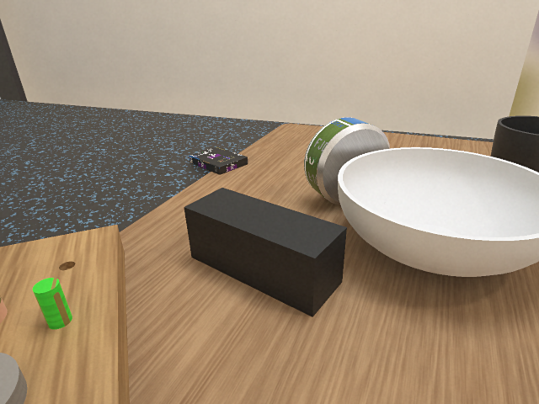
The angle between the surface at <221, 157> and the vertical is 90 degrees.
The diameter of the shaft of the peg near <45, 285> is 1.2 cm.
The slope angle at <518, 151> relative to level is 87 degrees.
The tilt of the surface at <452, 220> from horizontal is 28 degrees.
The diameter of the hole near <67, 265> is 1.0 cm.
